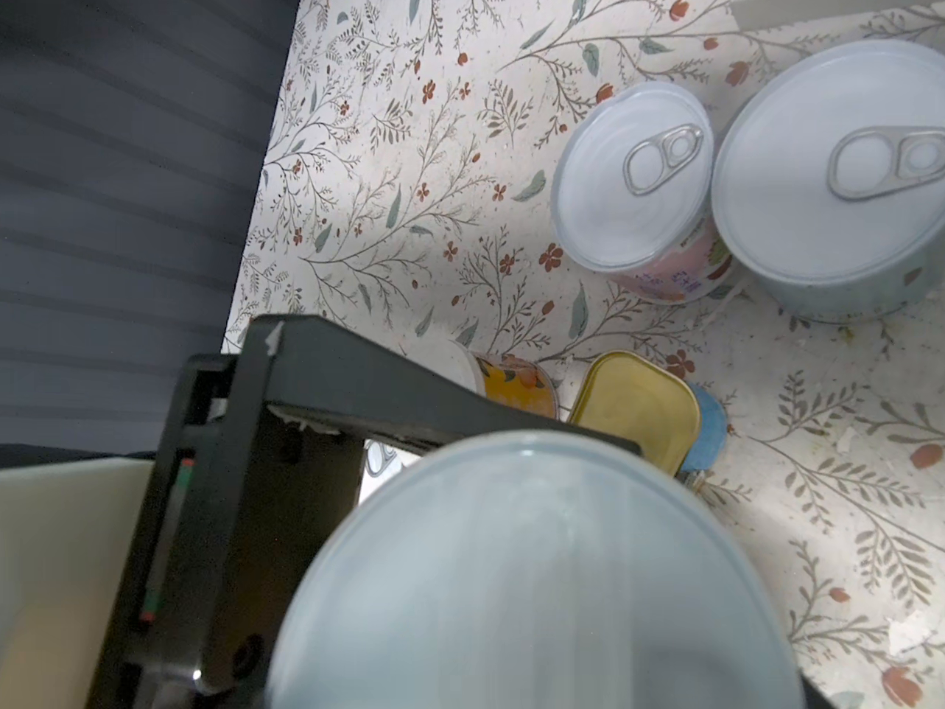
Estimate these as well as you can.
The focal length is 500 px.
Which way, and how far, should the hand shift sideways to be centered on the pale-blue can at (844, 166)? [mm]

104 mm right

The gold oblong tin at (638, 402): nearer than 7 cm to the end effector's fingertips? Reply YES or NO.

NO

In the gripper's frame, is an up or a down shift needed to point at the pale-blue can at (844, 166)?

up

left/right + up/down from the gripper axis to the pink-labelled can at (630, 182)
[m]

0.045 m right, 0.062 m up

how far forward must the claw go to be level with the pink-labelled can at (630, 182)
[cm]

about 15.7 cm

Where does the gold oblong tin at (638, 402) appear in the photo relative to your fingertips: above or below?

above

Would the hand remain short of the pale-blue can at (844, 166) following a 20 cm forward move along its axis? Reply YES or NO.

NO

